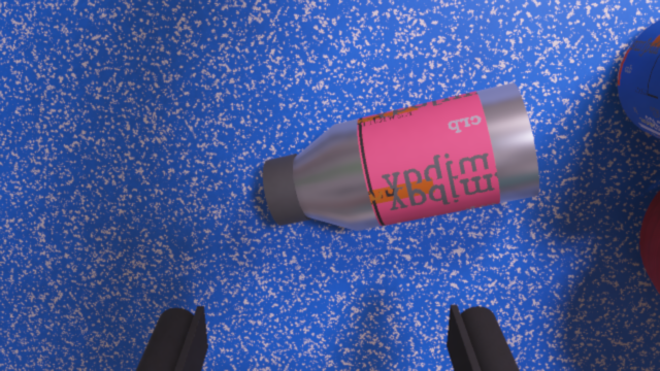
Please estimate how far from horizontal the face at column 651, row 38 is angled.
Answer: about 90°
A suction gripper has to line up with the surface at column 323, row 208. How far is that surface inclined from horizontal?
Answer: about 34°
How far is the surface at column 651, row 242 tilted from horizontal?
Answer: about 84°
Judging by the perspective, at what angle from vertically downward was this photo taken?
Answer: about 18°
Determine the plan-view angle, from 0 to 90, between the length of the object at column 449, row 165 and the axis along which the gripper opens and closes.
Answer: about 14°
